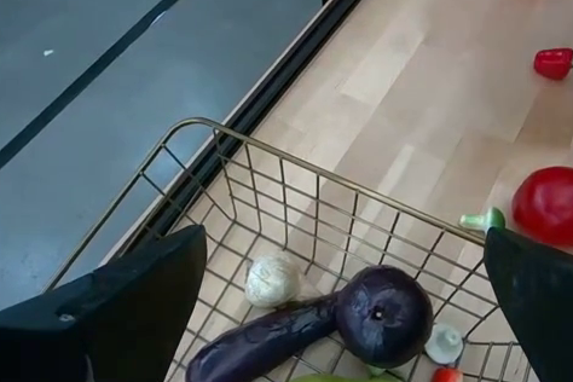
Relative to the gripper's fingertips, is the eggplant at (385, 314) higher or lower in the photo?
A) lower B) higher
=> A)
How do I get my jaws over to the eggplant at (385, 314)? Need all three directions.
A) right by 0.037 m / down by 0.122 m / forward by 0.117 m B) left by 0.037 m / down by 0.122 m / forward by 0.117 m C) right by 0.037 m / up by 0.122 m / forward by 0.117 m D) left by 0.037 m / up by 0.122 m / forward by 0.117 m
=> A)
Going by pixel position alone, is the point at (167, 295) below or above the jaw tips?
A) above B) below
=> B)
